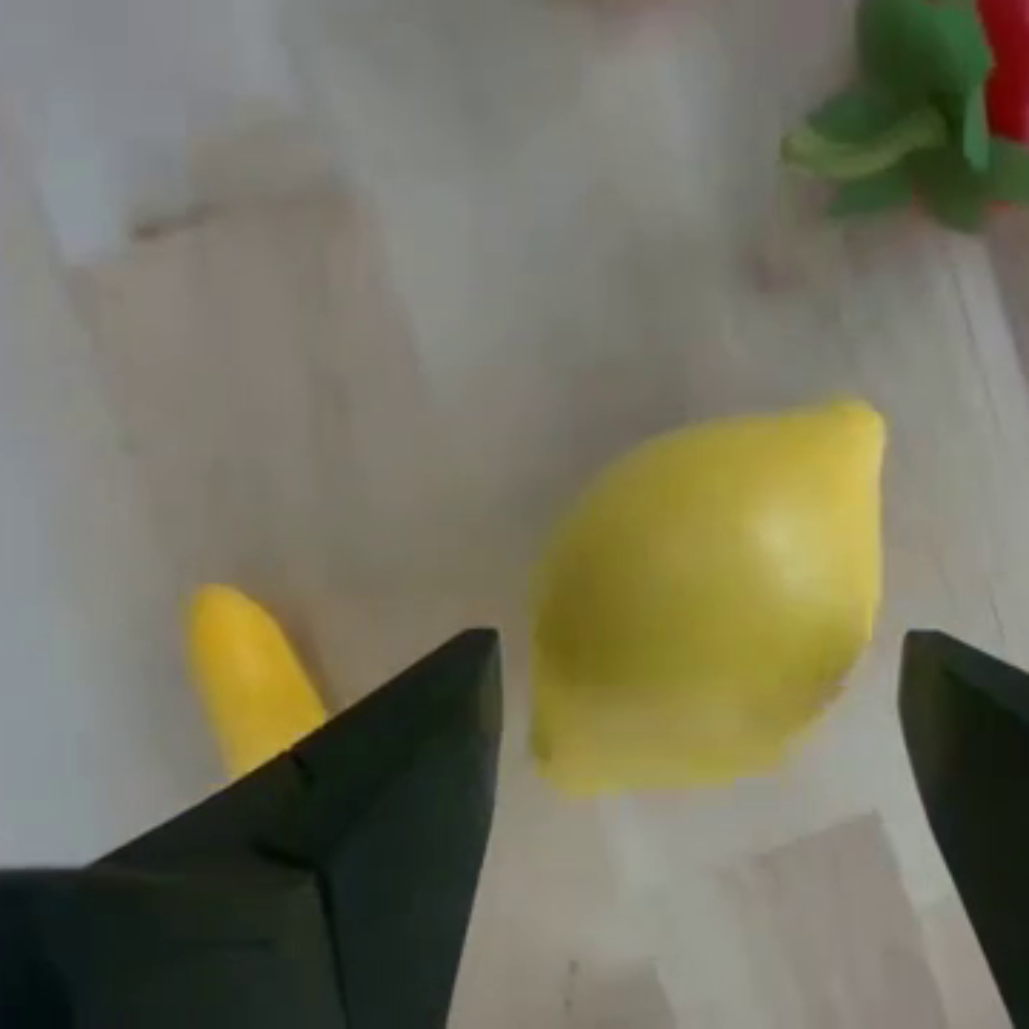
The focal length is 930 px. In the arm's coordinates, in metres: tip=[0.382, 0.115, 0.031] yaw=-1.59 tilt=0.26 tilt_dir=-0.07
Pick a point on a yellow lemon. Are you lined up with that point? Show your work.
Yellow lemon: pixel (713, 598)
Spot straight below the gripper: (730, 671)
Offset right in the image ≈ -0.002 m
Offset up in the image ≈ 0.009 m
Image right, in the arm's axes = (cos(yaw), sin(yaw)) = (cos(-1.59), sin(-1.59)) = (-0.019, -1.000)
Image up, in the arm's axes = (-sin(yaw), cos(yaw)) = (1.000, -0.019)
Move = offset right × image right + offset up × image up = -0.002 × (-0.019, -1.000) + 0.009 × (1.000, -0.019) = (0.009, 0.002) m
New position = tip + move = (0.382, 0.115) + (0.009, 0.002) = (0.391, 0.117) m
Length of the move = √(0.009² + 0.002²) = 0.009 m
Lined up (within 0.02 m)? 0.009 < 0.02, so yes
